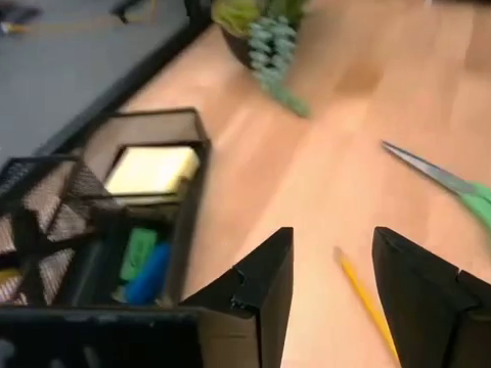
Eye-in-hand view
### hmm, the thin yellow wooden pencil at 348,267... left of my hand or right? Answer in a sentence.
Horizontally, the thin yellow wooden pencil at 348,267 is offset from the gripper to the right.

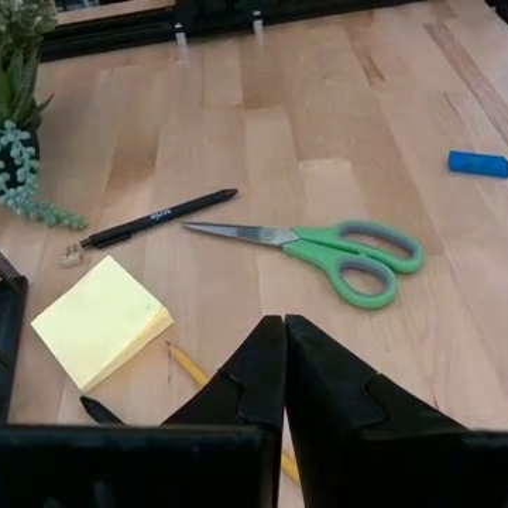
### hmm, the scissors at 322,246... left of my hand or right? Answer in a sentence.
Horizontally, the scissors at 322,246 is offset from the gripper to the right.

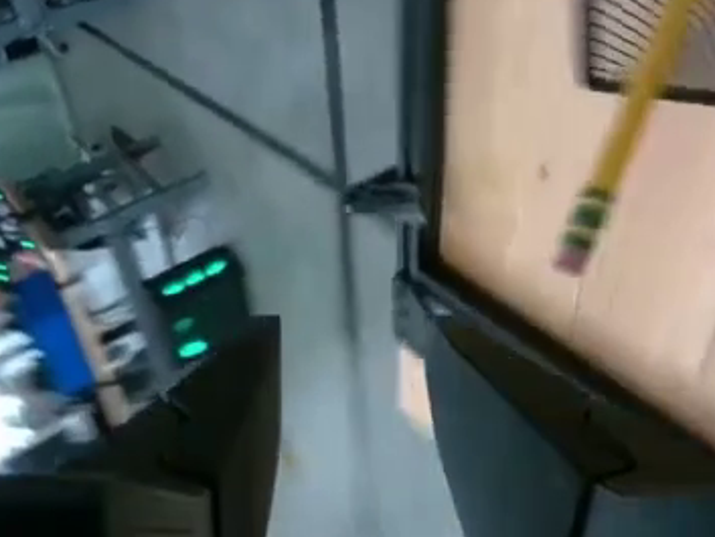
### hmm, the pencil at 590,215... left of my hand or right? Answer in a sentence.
Horizontally, the pencil at 590,215 is offset from the gripper to the right.

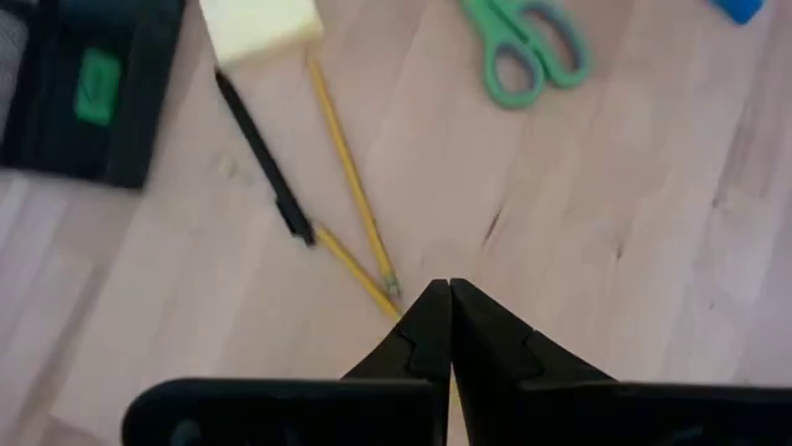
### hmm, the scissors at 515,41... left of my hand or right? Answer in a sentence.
Horizontally, the scissors at 515,41 is offset from the gripper to the right.

